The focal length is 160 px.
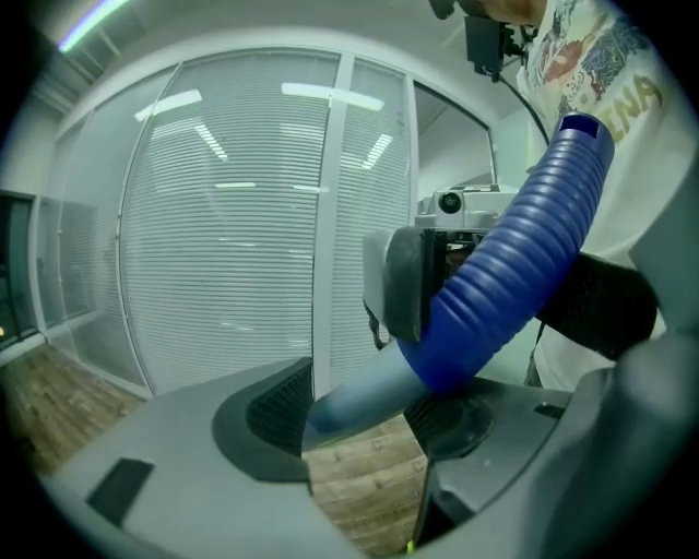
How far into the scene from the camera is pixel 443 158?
2.174 metres

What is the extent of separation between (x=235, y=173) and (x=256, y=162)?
0.367 ft

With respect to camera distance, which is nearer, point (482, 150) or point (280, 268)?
point (280, 268)

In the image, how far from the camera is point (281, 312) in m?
0.746

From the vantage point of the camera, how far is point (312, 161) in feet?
2.240

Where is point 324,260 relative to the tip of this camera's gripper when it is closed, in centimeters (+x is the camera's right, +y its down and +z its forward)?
(-15.0, -14.6, 65.5)

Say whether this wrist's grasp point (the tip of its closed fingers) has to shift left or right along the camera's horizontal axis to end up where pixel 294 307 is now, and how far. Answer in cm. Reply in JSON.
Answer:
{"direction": "left", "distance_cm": 29.9}

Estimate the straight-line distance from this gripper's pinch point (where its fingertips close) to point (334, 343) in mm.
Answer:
794

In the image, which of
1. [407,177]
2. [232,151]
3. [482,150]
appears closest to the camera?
[232,151]

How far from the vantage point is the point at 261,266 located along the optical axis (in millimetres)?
695

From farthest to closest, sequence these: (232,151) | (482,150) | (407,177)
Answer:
(482,150), (407,177), (232,151)

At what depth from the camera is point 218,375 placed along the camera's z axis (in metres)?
0.692

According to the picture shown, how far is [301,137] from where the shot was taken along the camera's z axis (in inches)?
25.53

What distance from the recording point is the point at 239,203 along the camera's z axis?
0.629 m

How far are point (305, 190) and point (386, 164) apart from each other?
462 mm

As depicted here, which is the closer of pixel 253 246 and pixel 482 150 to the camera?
pixel 253 246

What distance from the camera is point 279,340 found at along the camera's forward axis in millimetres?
760

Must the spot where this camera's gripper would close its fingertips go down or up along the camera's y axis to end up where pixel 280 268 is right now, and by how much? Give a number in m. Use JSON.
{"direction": "up", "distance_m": 0.108}

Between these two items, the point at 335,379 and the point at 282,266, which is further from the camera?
the point at 335,379

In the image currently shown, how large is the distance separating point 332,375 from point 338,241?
0.738 metres

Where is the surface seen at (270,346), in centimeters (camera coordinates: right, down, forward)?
(-43.2, 34.1, 75.3)

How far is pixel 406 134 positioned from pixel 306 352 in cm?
138.6

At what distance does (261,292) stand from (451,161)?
3056 mm

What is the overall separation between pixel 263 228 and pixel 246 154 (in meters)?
0.398

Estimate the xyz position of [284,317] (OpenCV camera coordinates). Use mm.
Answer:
(-342, 181, 753)

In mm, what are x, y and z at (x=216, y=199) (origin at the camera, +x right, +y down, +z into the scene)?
(-648, -379, 593)

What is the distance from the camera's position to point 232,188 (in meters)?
0.606
